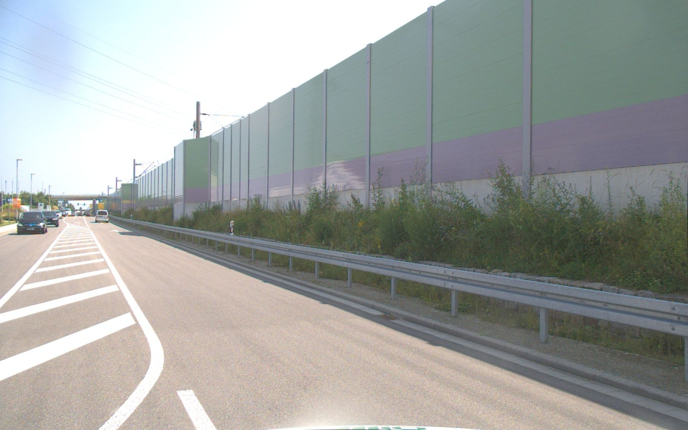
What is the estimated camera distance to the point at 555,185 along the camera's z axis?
11.6 m

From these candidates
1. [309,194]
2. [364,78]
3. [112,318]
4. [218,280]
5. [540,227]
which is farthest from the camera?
[309,194]

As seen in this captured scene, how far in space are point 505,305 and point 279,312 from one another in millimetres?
3995

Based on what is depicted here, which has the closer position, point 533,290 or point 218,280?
point 533,290

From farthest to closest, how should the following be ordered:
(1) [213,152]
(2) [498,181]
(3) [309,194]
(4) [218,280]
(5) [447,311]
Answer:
1. (1) [213,152]
2. (3) [309,194]
3. (4) [218,280]
4. (2) [498,181]
5. (5) [447,311]

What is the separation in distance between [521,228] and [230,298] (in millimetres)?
5575

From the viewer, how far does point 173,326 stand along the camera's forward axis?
8.01 m

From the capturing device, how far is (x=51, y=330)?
25.7 feet

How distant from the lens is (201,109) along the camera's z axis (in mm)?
49452

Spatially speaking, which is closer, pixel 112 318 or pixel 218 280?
pixel 112 318

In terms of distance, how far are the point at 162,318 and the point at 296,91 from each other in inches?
712

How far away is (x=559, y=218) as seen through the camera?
32.6 feet

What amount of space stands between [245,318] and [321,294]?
3.24 metres

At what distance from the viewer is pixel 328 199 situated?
2183 centimetres

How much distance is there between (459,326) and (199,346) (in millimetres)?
3642

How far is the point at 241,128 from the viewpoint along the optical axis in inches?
1357

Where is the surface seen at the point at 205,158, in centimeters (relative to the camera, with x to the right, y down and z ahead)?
(-1053, -371, 4238)

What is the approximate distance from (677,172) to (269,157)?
72.3 feet

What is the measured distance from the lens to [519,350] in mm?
6978

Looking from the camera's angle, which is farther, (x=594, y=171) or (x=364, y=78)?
(x=364, y=78)

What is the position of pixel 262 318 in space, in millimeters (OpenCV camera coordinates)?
(-1366, 1591, 9063)

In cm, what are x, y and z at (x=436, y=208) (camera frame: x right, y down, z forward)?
(199, -7, 1316)

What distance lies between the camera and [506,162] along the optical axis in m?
11.5
